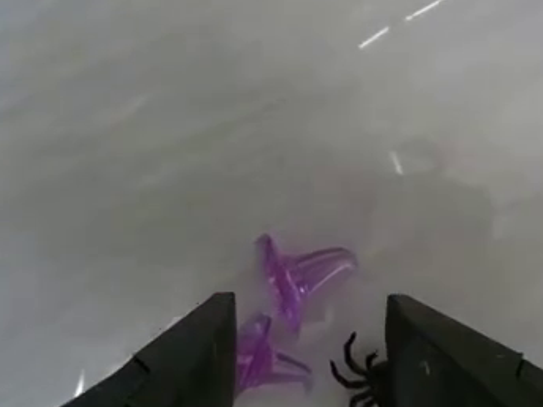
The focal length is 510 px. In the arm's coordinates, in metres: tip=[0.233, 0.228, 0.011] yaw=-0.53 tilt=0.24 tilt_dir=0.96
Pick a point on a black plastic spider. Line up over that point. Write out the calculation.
Black plastic spider: at (376, 373)
Going straight down, the gripper lands at: (307, 298)
Error right in the picture ≈ 0.017 m
Error up in the picture ≈ -0.020 m
Picture right, in the arm's axes = (cos(yaw), sin(yaw)) = (cos(-0.53), sin(-0.53)) = (0.863, -0.506)
Picture up, in the arm's axes = (-sin(yaw), cos(yaw)) = (0.506, 0.863)
Move = error right × picture right + error up × picture up = 0.017 × (0.863, -0.506) + (-0.020) × (0.506, 0.863) = (0.005, -0.026) m
New position = tip + move = (0.233, 0.228) + (0.005, -0.026) = (0.238, 0.202) m
Distance to move = √(0.005² + (-0.026)²) = 0.026 m
Lined up already (within 0.02 m)? 0.026 ≥ 0.02, so no
